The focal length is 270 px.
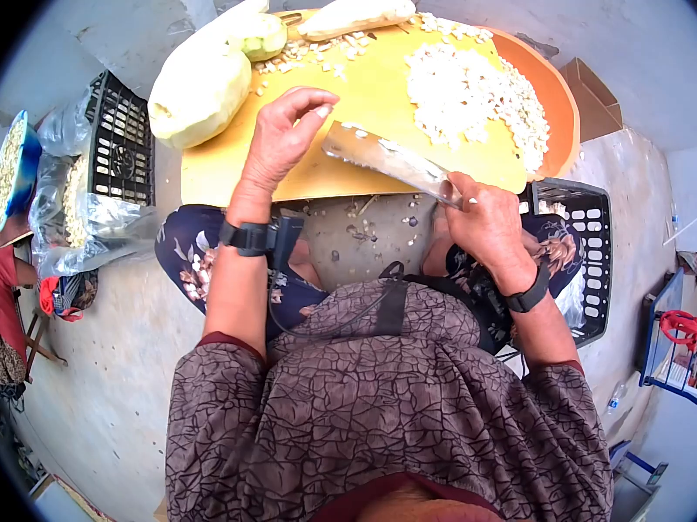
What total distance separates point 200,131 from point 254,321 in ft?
0.832

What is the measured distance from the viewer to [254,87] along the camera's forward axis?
352 mm

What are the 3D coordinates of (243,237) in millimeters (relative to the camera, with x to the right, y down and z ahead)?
(-109, -25, 264)

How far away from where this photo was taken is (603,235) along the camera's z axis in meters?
0.529

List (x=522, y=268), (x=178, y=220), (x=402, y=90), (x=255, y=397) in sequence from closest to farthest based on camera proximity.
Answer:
(x=255, y=397) < (x=522, y=268) < (x=178, y=220) < (x=402, y=90)

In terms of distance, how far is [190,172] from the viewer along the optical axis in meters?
0.359

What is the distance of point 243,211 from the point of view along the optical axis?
0.849 feet

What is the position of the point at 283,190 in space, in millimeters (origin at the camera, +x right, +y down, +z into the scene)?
(-95, -101, 372)

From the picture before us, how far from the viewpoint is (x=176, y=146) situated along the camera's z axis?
29.3 cm

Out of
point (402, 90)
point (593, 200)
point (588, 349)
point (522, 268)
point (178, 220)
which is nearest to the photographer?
point (522, 268)

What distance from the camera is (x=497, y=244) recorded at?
0.242m

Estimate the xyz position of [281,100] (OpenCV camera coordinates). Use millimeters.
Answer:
(-71, -163, 231)

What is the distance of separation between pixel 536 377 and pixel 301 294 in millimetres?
336

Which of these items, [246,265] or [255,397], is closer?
[255,397]

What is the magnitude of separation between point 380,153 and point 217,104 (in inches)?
8.59

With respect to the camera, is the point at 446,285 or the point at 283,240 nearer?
the point at 283,240

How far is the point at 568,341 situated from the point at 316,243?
22.96 inches

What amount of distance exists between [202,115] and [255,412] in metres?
0.331

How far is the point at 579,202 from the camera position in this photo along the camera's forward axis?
61.9 cm

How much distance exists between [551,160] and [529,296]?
27.86 inches

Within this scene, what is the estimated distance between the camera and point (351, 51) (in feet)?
1.166

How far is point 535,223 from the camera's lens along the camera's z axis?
328mm

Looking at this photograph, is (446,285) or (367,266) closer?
(446,285)
